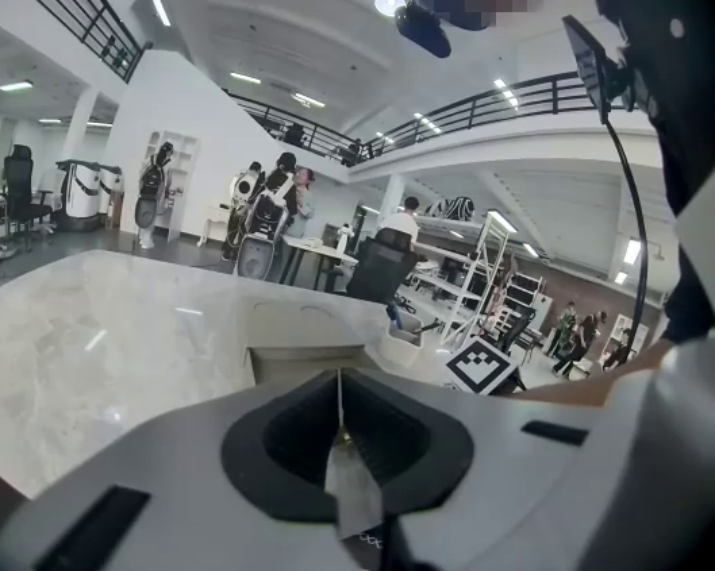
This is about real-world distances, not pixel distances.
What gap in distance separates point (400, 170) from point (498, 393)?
3.831m

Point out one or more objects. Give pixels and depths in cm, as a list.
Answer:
- box (303, 352): 35.0 cm

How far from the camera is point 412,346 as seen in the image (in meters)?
0.489

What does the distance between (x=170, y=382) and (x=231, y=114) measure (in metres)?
4.341

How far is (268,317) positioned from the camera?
38.7cm

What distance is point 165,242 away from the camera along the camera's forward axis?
2.444 m

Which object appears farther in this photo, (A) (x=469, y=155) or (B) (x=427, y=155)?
(B) (x=427, y=155)

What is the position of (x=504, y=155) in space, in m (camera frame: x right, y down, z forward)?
(1.694, -1.399, 1.787)

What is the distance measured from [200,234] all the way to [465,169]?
178.20 inches

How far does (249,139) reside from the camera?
2.836 m

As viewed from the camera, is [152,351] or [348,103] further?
[348,103]

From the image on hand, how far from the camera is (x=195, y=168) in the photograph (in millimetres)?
2557

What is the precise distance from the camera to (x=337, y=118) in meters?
6.354

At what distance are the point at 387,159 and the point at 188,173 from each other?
12.133 ft

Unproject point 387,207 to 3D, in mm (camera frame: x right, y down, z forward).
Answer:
(570, -1443, 3607)

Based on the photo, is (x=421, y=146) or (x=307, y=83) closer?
(x=421, y=146)

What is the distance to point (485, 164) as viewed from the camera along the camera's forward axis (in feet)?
6.733

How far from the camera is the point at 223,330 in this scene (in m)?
0.368
